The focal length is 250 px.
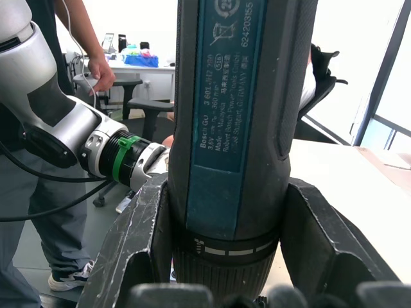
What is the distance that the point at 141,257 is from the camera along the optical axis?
5.8 cm

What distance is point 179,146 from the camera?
69 millimetres

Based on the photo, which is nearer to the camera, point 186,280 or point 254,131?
point 254,131

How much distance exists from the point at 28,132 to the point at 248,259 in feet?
0.85

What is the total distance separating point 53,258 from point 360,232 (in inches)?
42.19

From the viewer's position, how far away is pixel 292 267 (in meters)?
0.08

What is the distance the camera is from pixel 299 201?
0.240 ft

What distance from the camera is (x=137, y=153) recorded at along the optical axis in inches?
10.16

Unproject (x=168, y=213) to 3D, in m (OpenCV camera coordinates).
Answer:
(-0.012, 0.019, 0.080)

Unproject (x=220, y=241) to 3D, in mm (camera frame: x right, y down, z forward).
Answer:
(4, 26, 74)

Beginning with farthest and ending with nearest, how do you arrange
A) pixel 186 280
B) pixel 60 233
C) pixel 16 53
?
pixel 60 233 > pixel 16 53 > pixel 186 280

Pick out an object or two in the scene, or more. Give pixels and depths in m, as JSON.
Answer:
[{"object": "person", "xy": [96, 57], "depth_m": 0.821}]

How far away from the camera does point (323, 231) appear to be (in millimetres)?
60

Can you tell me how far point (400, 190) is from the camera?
44.7 cm

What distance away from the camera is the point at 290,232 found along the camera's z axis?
0.08 metres

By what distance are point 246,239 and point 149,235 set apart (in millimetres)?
30

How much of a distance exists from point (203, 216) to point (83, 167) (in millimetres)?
245

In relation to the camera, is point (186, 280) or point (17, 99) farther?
point (17, 99)
